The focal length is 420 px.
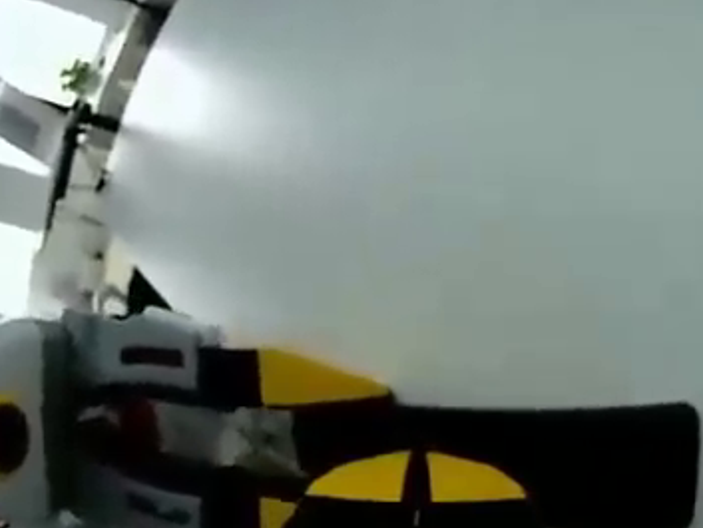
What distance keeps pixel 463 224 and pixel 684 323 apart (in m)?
0.086

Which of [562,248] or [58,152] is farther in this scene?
[58,152]

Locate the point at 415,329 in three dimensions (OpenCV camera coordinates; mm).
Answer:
(24, 25, 159)

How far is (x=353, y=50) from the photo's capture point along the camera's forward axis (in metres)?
0.221

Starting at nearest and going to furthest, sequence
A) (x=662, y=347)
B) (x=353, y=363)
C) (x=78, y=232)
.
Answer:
(x=662, y=347) < (x=353, y=363) < (x=78, y=232)

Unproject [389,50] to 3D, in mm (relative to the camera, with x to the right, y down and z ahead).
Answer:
(17, -111, 199)

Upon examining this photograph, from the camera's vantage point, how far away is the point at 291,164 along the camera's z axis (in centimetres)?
24.0

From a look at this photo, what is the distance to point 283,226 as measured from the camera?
23.3 centimetres

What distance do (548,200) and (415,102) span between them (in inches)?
3.21

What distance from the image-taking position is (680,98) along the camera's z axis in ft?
0.316

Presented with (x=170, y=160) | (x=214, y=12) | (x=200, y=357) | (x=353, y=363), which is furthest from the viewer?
(x=214, y=12)

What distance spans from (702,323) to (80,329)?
21.3 cm

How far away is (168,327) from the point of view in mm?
146

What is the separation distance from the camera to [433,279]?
0.514 ft

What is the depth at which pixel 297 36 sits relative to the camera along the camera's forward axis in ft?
0.898

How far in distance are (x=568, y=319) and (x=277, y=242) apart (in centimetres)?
16.3

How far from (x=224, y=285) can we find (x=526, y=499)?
234 mm

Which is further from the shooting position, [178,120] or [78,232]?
[78,232]

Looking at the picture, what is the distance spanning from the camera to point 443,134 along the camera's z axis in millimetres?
165

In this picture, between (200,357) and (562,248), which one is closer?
(562,248)

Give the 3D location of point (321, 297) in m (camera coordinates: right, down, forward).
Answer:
(-0.014, 0.016, 0.200)

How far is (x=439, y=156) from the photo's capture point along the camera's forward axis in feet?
0.540

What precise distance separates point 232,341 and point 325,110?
0.149 metres
